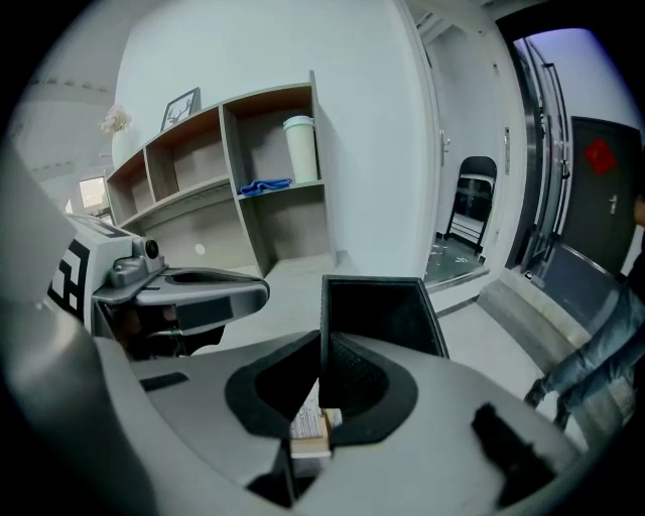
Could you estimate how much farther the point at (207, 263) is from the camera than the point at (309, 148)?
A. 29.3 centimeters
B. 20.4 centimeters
B. 20.4 centimeters

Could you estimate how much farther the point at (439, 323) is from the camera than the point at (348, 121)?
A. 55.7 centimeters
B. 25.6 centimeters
A. 55.7 centimeters

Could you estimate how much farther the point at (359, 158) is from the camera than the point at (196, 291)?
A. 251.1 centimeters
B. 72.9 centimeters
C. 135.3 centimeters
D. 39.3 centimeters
D. 39.3 centimeters

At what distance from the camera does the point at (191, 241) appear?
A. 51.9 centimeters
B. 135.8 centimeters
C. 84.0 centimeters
A. 51.9 centimeters

